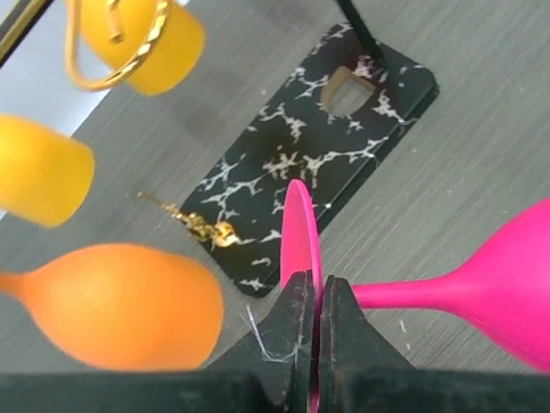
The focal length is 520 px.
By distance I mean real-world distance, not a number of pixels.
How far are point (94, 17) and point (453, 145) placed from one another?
0.989 feet

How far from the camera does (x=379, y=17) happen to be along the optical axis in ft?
1.721

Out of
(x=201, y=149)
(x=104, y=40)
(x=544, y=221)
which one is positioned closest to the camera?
(x=544, y=221)

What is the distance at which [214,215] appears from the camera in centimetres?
52.1

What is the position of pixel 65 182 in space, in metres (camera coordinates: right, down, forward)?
(-0.172, -0.019, 0.448)

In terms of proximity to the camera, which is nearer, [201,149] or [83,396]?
[83,396]

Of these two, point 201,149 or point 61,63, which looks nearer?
point 201,149

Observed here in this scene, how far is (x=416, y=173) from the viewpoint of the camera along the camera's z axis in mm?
447

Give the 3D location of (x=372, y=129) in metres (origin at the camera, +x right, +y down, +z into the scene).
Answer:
(0.088, -0.069, 0.462)

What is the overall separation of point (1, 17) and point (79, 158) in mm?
263

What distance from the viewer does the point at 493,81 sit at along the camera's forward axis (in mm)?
438

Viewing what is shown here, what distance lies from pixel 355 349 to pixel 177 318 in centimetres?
23.9

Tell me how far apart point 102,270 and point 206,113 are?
341 mm

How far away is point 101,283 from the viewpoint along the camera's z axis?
11.35 inches

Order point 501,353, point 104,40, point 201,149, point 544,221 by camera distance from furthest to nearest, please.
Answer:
point 201,149
point 104,40
point 501,353
point 544,221

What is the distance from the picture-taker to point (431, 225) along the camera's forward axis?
0.424m

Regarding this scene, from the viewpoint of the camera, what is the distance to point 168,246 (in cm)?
56.4

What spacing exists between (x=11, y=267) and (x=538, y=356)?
0.679 metres

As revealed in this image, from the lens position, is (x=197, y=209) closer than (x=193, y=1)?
Yes

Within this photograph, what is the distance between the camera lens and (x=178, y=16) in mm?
436

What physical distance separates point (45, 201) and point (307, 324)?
396 mm

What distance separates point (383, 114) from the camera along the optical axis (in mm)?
462

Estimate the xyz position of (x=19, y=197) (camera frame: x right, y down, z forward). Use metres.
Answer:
(-0.204, -0.007, 0.434)
